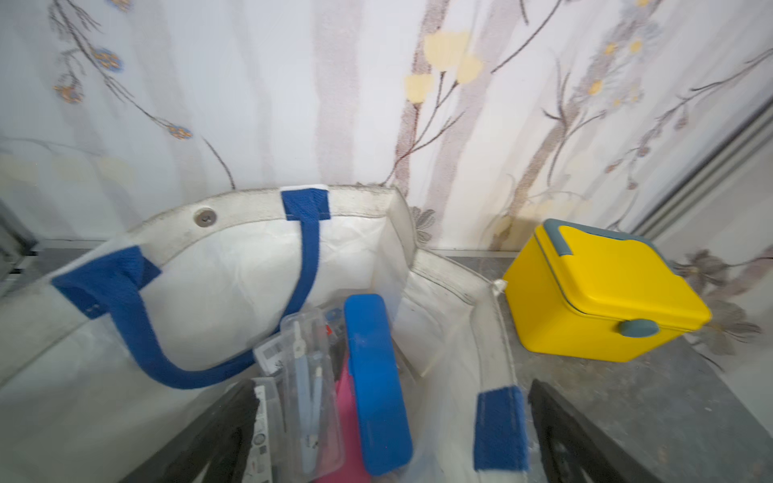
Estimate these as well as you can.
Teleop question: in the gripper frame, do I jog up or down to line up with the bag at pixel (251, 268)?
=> In gripper coordinates, the vertical direction toward the bag at pixel (251, 268) is down.
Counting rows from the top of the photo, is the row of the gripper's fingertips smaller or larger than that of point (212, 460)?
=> The row number is smaller for the gripper's fingertips.
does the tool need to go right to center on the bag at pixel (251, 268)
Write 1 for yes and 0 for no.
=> 0
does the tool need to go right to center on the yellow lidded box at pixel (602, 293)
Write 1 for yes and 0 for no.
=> 1
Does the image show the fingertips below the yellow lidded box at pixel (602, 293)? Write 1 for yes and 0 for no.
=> 1.
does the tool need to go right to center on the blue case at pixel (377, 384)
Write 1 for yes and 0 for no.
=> 0
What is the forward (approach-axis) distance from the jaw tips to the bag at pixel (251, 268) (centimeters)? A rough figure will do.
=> 15 centimeters.
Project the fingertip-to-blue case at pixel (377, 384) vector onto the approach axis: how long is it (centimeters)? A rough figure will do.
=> Estimated 12 centimeters.
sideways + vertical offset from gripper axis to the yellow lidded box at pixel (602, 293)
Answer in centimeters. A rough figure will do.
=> The in-plane displacement from the gripper axis to the yellow lidded box at pixel (602, 293) amounts to 26 centimeters to the right and 12 centimeters down.
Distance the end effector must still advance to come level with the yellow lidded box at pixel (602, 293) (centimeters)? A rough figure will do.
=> The yellow lidded box at pixel (602, 293) is 21 centimeters ahead.
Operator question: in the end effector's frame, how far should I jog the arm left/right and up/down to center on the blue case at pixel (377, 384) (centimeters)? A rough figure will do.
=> Aligning the claw with the blue case at pixel (377, 384) in the gripper's frame takes 2 centimeters to the left and 15 centimeters down.
